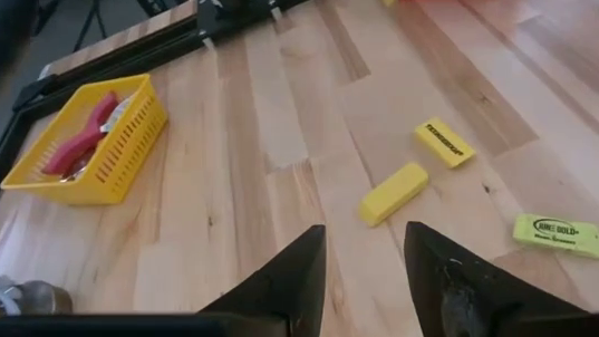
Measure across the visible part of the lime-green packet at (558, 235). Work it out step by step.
True span ≈ 1.9 cm
Opposite edges: (556, 248), (562, 220)
Apparent span = sqrt((562 - 556)^2 + (248 - 220)^2) = 29 px
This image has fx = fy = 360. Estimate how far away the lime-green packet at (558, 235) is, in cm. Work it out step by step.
Distance from the camera = focal length * true span / apparent span = 360 * 1.9 / 29 = 23.6 cm
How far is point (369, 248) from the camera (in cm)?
27.0
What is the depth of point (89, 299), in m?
0.320
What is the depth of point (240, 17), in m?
0.513
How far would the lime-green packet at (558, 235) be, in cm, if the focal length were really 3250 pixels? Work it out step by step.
Distance from the camera = focal length * true span / apparent span = 3250 * 1.9 / 29 = 212.9 cm
